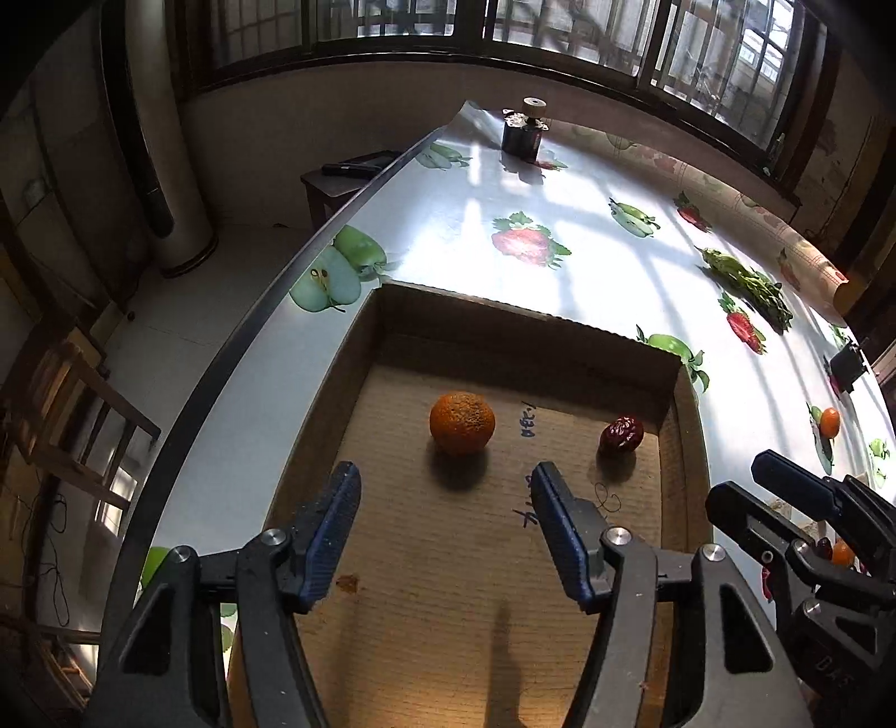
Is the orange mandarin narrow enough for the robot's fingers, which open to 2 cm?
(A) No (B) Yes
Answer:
(A) No
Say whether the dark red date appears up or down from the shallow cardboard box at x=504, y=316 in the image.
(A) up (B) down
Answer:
(B) down
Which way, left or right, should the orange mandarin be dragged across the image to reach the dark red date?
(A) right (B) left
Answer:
(A) right
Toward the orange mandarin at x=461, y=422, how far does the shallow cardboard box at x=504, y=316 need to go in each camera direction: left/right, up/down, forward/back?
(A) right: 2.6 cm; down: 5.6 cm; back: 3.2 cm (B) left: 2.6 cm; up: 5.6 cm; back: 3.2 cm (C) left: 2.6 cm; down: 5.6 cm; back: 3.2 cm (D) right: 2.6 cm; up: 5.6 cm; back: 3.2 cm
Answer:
(C) left: 2.6 cm; down: 5.6 cm; back: 3.2 cm
